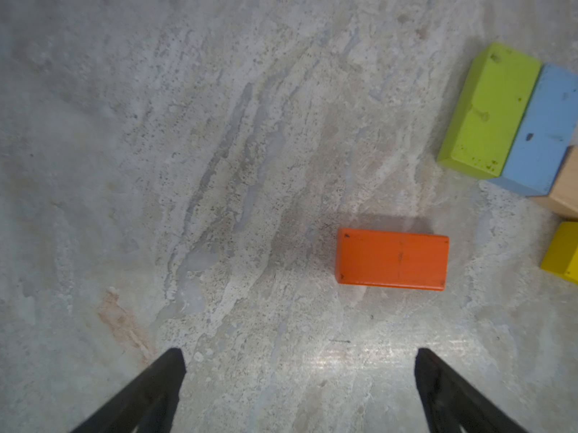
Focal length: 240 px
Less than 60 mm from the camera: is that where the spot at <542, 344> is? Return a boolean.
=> false
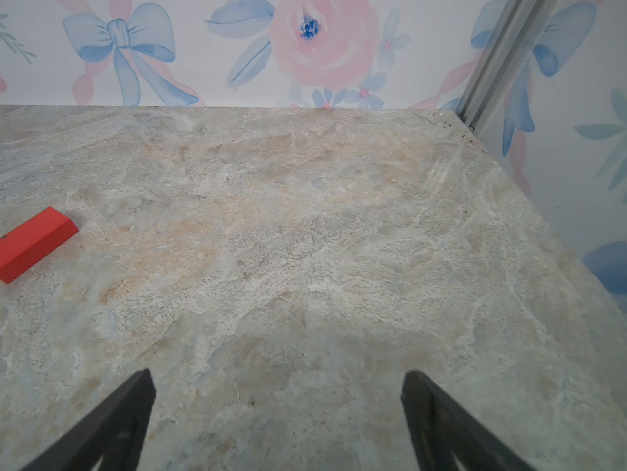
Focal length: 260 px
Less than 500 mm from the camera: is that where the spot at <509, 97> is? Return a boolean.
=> true
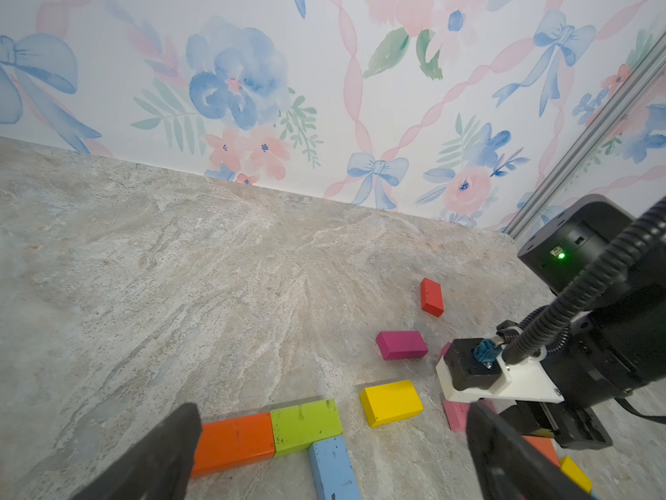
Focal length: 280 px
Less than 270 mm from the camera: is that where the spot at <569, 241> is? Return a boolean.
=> true
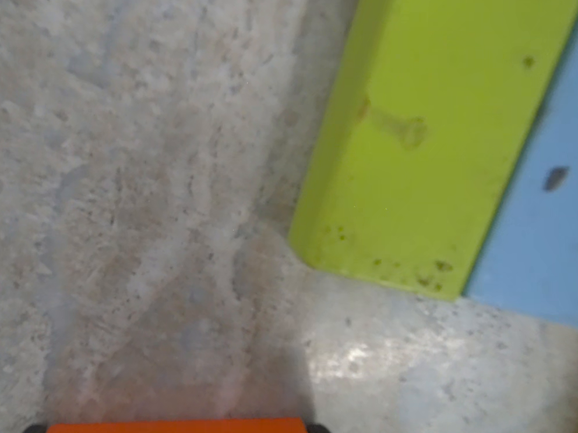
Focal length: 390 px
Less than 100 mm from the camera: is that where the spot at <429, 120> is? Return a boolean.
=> true
